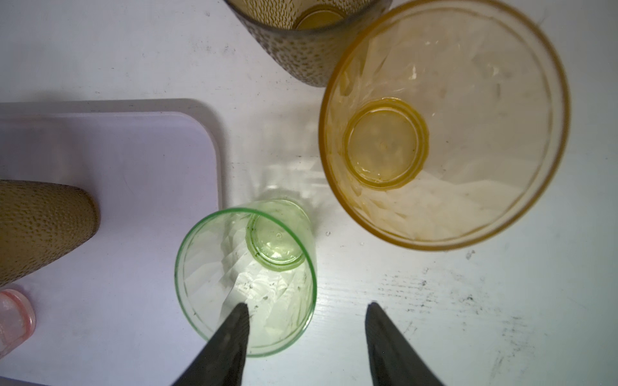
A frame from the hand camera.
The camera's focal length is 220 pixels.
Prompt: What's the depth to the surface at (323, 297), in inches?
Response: The depth is 7.3 in.

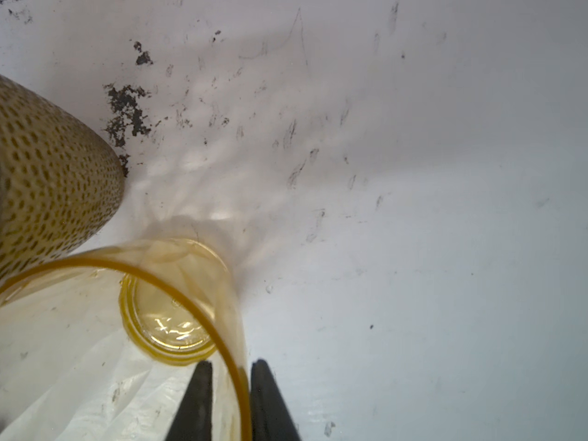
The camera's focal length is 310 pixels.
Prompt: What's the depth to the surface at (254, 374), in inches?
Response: The depth is 3.5 in.

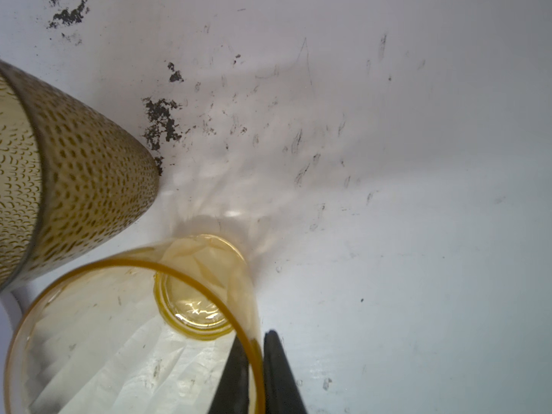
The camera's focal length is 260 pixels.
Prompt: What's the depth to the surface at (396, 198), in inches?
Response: The depth is 6.4 in.

